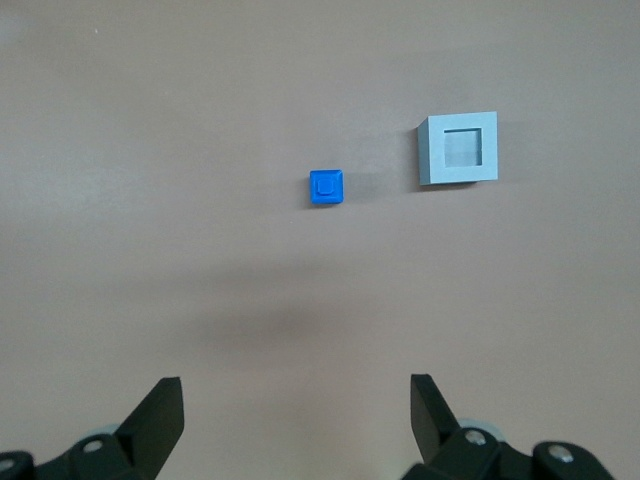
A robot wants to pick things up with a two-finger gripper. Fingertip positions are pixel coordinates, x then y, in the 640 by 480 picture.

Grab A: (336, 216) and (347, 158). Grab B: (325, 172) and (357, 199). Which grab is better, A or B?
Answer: A

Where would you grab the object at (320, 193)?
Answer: [[304, 186], [349, 186]]

